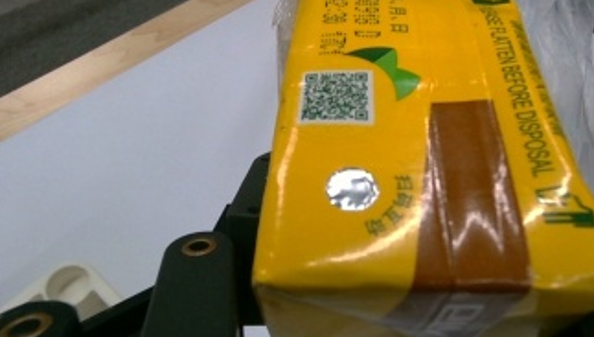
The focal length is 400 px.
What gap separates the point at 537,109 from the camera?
71 mm

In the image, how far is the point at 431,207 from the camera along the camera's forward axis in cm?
6.1

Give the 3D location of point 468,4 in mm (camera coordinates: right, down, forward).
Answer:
(39, -38, 89)

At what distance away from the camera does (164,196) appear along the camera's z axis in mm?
277

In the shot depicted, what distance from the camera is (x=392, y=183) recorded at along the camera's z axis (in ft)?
0.208

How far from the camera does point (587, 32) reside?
1.089 ft

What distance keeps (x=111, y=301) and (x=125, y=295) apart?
0.291 ft

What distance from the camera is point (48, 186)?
0.272m

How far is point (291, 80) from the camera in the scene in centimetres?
7.7

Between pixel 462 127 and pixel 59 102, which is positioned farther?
pixel 59 102

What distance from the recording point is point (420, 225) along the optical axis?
5.9 cm

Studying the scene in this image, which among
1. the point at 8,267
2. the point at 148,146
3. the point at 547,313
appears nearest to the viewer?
the point at 547,313

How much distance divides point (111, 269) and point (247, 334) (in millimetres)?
91

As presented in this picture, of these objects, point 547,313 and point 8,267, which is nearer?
point 547,313

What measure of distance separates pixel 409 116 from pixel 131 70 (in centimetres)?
30.8

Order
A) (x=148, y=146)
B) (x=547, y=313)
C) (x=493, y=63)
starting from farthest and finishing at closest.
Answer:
(x=148, y=146) > (x=493, y=63) > (x=547, y=313)

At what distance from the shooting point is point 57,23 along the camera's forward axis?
128.6 cm

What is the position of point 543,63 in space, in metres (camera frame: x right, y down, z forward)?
(0.219, -0.093, 0.335)

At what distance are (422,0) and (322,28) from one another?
0.99 inches

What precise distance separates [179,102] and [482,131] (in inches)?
11.15

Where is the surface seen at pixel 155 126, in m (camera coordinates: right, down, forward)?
(-0.104, -0.031, 0.305)

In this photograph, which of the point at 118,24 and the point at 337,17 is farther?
the point at 118,24

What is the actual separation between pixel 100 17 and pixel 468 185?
4.887 ft
